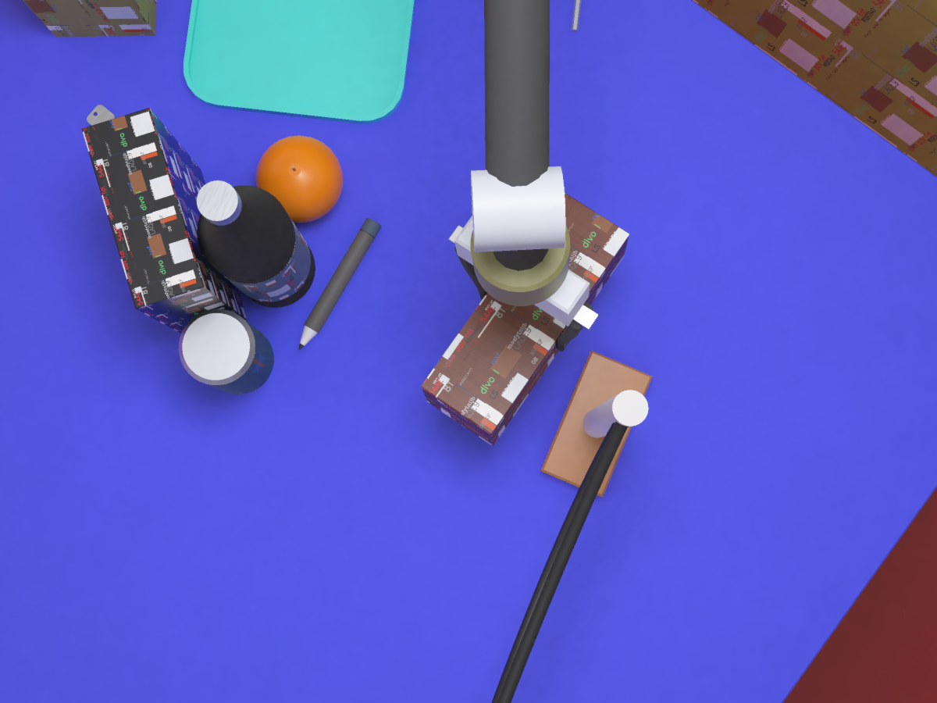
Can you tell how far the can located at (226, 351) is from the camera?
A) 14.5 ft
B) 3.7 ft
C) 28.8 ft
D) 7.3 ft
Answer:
B
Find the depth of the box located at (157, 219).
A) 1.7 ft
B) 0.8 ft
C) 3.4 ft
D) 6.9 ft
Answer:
C
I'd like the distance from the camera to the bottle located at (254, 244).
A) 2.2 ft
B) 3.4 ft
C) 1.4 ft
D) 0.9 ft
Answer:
B
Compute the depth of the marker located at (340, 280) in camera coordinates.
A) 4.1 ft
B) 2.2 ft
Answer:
A
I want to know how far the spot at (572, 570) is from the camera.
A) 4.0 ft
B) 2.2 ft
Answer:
A
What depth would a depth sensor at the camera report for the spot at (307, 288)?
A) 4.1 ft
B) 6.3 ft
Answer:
A
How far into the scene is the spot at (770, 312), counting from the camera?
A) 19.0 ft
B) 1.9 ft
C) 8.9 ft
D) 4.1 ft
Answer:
D
